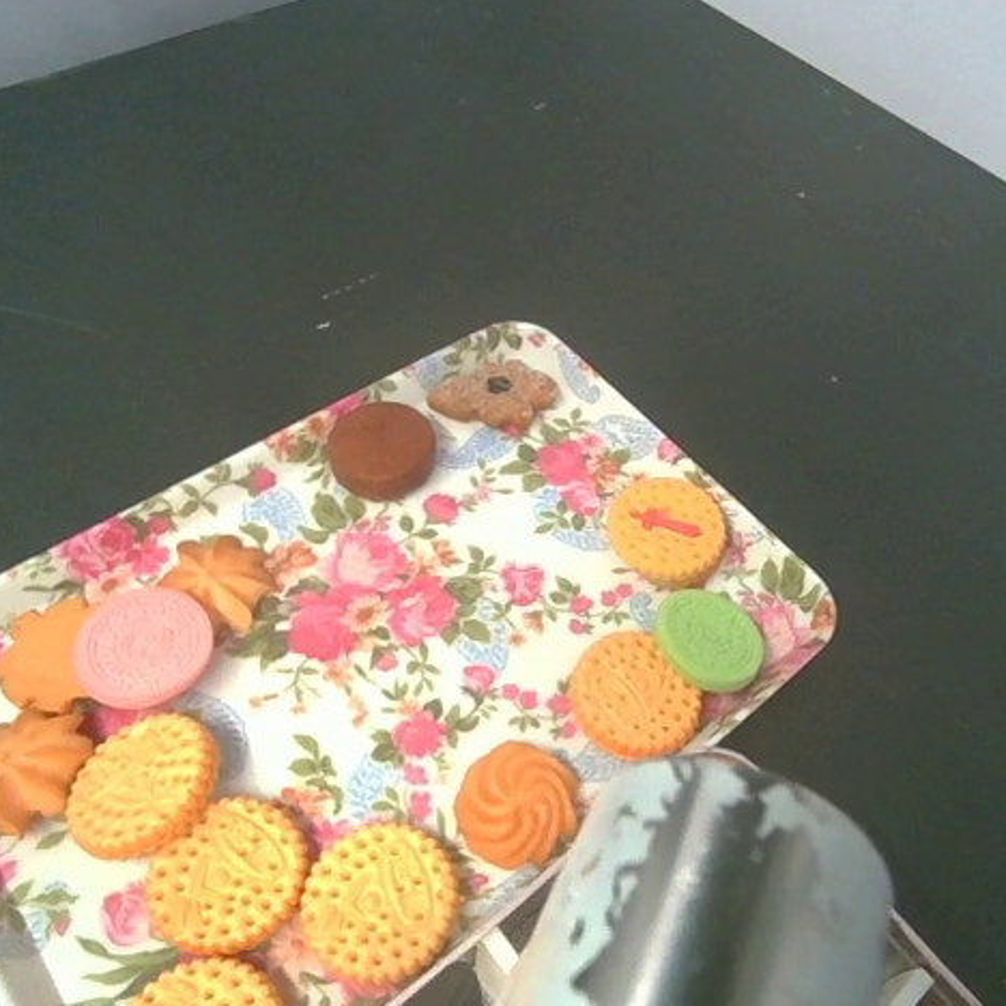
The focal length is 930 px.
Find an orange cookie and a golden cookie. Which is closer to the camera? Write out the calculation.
Orange cookie: pixel (637, 706), depth ≈ 33.3 cm
Golden cookie: pixel (226, 878), depth ≈ 28.7 cm
Comparison: 28.7 < 33.3
Closer to the camera: golden cookie
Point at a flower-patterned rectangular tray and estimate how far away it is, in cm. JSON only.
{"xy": [396, 667], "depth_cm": 34.5}
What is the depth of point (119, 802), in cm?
29.1
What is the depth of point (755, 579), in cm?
38.5
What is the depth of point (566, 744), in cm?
33.4
